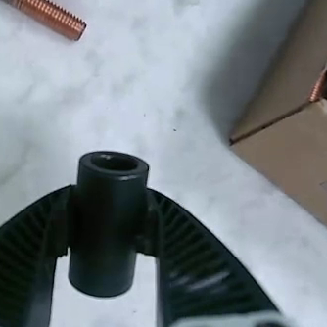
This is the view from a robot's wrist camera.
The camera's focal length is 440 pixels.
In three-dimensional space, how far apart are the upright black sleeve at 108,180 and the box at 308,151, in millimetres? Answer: Estimated: 84 millimetres.
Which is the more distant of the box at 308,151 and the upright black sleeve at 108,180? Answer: My answer is the box.
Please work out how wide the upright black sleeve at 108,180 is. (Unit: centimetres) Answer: Maybe 2.1 centimetres.
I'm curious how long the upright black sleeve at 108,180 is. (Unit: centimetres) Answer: That's around 4.0 centimetres.
